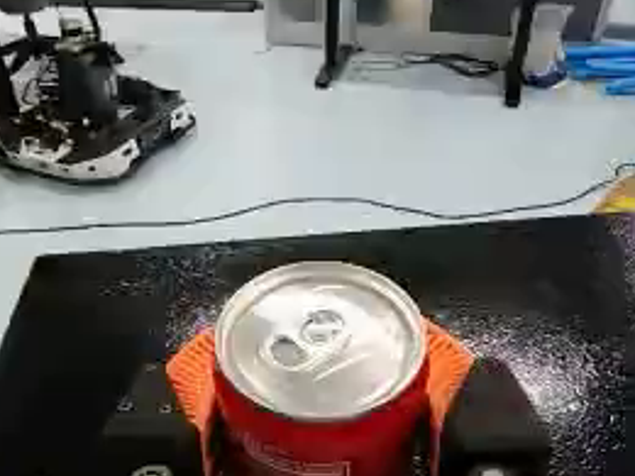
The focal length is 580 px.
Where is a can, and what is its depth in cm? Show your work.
Location: (323, 350)
Opposite edges: (228, 433), (413, 433)
Span in pixels = 413 − 228 = 185 px
True span ≈ 4.8 cm
Distance from the camera = focal length × true span ÷ span in pixels = 580 × 4.8 ÷ 185 = 15.0 cm
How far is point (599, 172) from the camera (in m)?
2.14
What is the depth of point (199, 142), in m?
2.28
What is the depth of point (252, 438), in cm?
14.5
